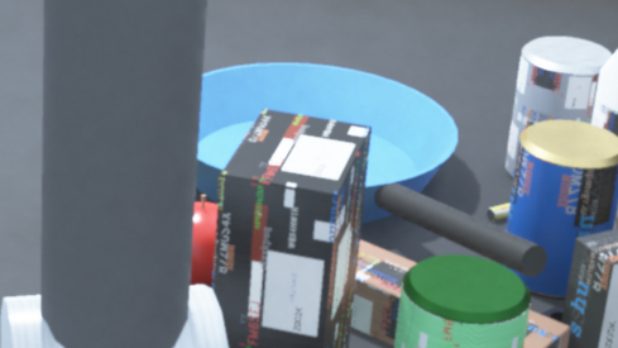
In this image, the depth of point [34, 322] is roughly 28.8 in.
In this image, the depth of point [472, 224] is roughly 42.3 in.
In this image, the depth of point [480, 179] is roughly 50.7 in.
In this image, the depth of point [430, 115] is roughly 51.3 in.
In this image, the depth of point [501, 298] is roughly 35.2 in.
